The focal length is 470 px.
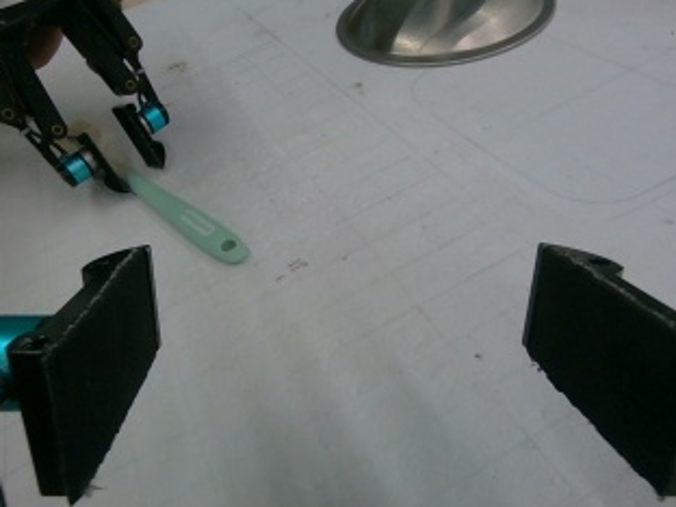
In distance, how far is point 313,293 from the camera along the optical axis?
198mm

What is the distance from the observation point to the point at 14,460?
0.546 feet

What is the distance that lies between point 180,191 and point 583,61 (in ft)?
0.788

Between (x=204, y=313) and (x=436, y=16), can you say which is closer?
(x=204, y=313)

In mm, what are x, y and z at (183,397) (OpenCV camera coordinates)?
(-59, 55, 175)

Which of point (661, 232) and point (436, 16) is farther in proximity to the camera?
point (436, 16)

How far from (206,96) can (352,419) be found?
0.251 metres

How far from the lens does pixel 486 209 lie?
21.7 cm

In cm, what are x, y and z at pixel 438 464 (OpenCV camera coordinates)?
(3.1, 6.5, 14.9)

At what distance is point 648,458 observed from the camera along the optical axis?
0.246 feet

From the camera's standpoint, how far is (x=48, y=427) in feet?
0.192

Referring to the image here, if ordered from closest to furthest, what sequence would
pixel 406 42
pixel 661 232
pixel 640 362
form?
pixel 640 362 < pixel 661 232 < pixel 406 42

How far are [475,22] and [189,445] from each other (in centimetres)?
31.1

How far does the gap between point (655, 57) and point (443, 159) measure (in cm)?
13.7

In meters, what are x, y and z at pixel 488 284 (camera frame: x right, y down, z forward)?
(0.058, 0.012, 0.190)

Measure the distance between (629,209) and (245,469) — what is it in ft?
0.599

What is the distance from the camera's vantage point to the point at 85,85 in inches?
14.41

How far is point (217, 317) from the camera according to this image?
19.7 cm

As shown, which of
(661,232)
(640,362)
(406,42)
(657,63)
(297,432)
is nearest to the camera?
(640,362)

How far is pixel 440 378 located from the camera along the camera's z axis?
16.8 centimetres

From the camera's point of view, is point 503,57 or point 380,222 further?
point 503,57

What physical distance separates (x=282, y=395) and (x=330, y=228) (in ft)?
0.274

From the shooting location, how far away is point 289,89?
1.019ft
